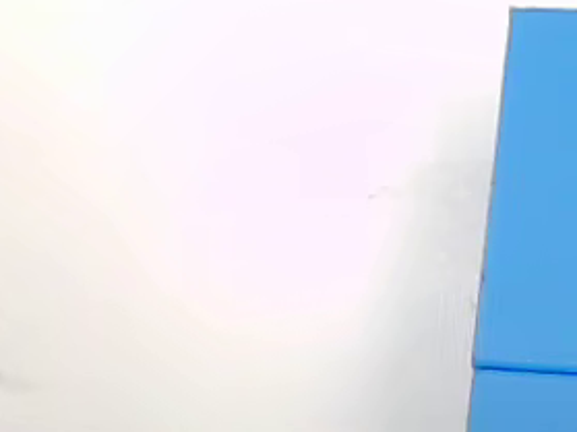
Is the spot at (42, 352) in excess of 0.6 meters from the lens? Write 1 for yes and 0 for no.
0
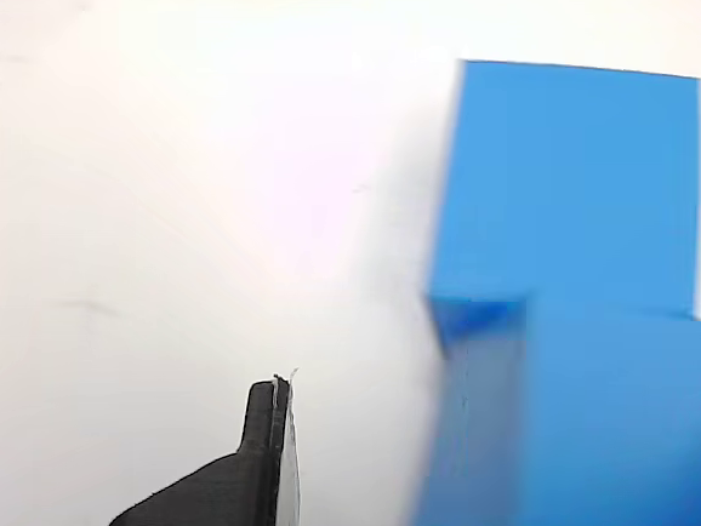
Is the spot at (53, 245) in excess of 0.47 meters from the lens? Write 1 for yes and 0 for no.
0
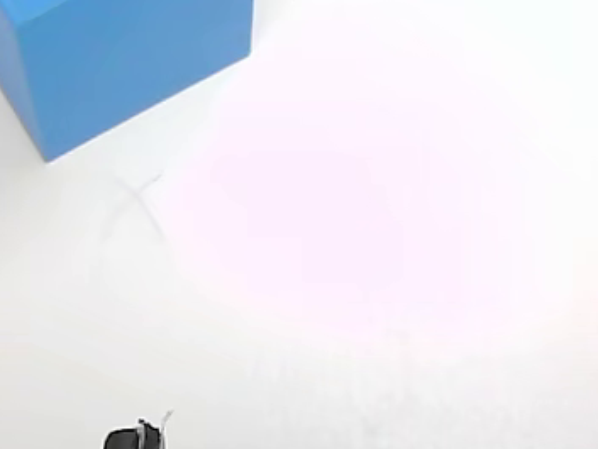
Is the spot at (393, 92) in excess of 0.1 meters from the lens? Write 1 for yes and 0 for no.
1
